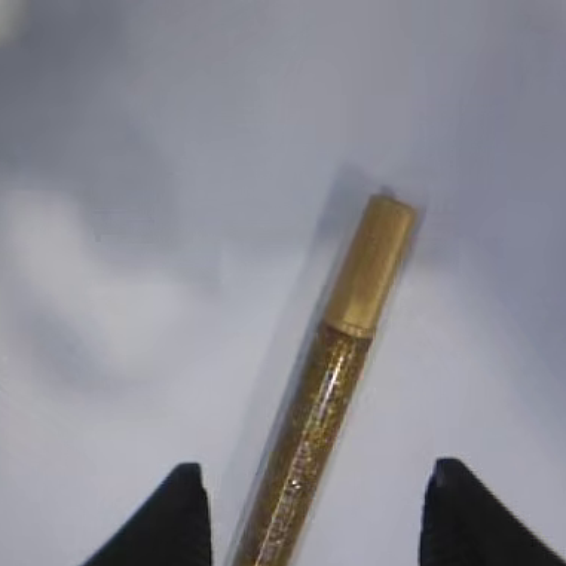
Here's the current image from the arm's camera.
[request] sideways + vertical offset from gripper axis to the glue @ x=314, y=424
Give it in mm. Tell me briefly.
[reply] Go 1 mm right and 23 mm down.
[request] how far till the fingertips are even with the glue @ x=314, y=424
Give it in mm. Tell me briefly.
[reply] That'd be 55 mm.
